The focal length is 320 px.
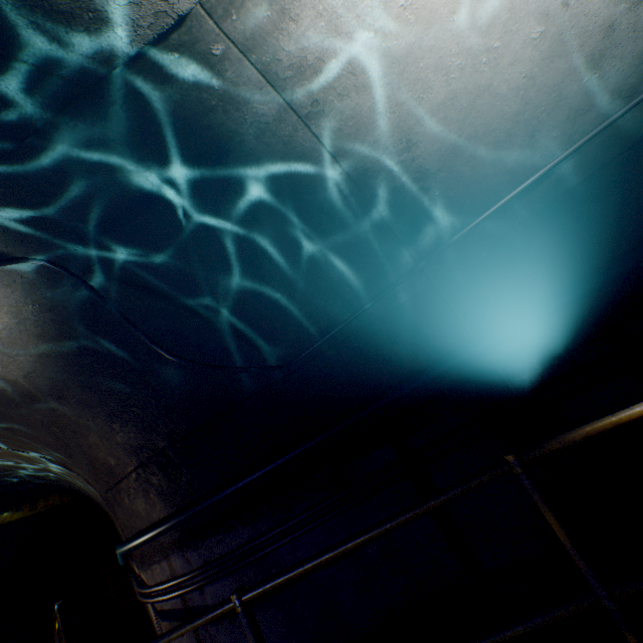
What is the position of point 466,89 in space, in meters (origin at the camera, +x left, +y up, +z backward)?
(-0.97, 1.54, -2.14)

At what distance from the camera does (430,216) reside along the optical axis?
254 cm

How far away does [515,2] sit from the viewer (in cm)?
191

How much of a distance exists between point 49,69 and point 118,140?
46 cm

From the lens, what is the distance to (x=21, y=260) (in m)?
2.23

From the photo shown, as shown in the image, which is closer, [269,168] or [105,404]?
[269,168]

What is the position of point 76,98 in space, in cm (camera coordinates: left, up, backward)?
(128, 116, -168)

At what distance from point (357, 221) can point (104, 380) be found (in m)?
2.65

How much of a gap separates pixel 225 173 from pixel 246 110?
43cm

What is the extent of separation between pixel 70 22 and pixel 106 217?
1.10 meters

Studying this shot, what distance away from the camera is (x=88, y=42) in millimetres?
1516

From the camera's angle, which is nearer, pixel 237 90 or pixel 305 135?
pixel 237 90

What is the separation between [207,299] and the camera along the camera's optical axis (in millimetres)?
2770

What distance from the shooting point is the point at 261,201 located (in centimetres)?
246

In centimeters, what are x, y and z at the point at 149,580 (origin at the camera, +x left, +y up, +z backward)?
(181, -272, -338)

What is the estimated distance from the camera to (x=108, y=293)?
8.46 ft

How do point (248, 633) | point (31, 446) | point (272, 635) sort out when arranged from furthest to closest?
point (31, 446)
point (272, 635)
point (248, 633)

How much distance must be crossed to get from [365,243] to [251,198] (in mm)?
966

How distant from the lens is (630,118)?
205cm

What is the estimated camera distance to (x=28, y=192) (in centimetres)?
200

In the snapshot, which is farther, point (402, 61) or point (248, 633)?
point (402, 61)

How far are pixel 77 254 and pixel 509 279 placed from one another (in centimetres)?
323

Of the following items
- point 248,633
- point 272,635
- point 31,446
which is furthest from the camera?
point 31,446
